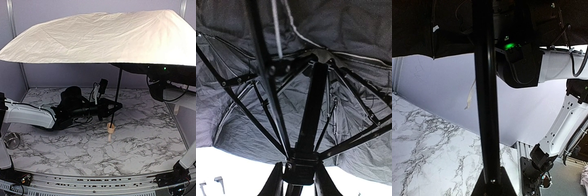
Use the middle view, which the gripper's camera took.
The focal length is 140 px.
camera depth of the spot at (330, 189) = 5.9 cm
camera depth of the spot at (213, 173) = 64.0 cm
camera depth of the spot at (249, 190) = 65.7 cm
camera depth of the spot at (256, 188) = 66.8 cm
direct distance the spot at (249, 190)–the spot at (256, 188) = 4.2 cm
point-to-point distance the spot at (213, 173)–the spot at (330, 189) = 84.7 cm
